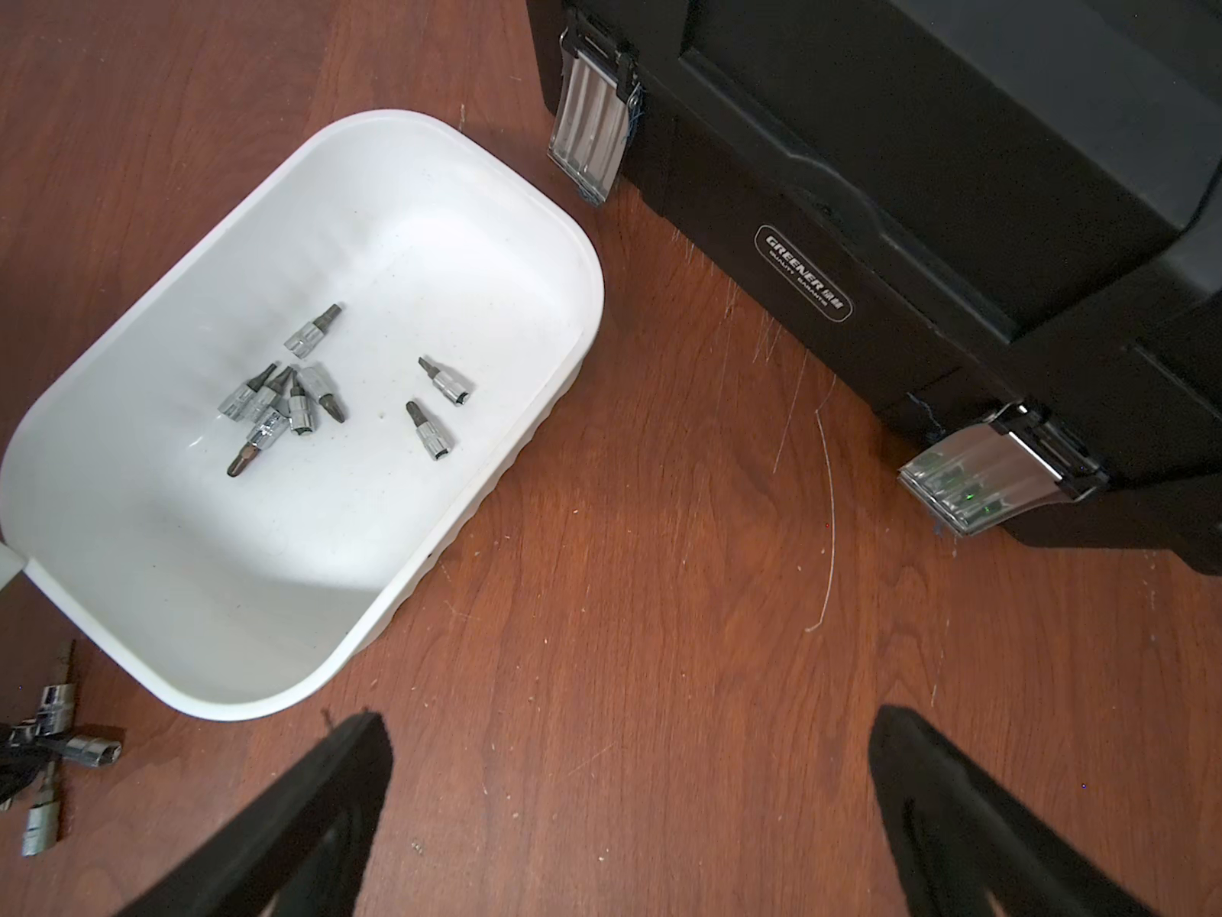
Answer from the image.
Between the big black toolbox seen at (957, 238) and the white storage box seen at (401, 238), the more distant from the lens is the white storage box.
